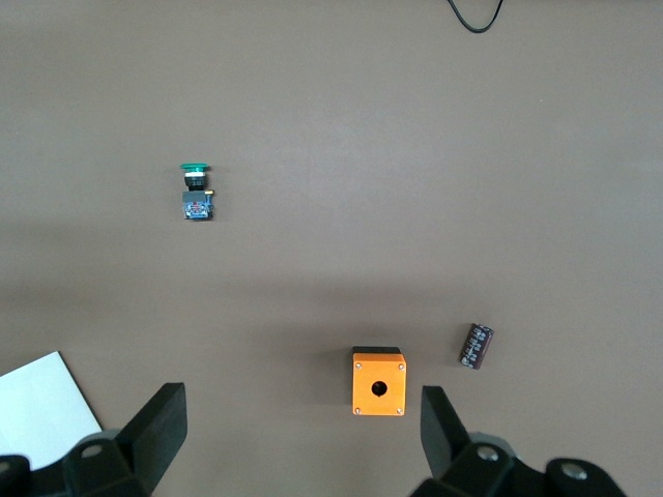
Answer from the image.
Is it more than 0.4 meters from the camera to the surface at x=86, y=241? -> yes
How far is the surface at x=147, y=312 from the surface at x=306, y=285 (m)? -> 0.249 meters
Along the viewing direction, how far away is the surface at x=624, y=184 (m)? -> 0.578 meters
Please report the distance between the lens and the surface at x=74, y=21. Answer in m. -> 0.570 meters
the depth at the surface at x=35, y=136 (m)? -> 0.589 meters
